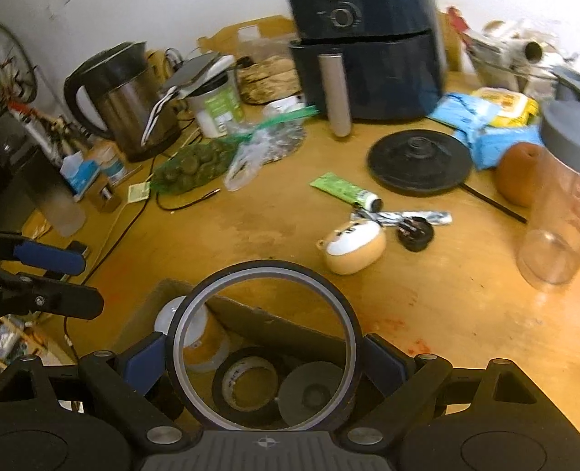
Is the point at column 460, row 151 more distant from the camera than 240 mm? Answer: yes
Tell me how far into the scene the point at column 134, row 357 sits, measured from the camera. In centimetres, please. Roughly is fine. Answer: 10 cm
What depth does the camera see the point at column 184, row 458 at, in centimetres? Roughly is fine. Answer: 5 cm
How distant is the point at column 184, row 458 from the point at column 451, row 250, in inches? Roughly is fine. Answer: 14 in
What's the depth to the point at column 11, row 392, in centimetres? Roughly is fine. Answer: 6 cm
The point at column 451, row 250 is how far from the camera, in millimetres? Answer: 345 mm
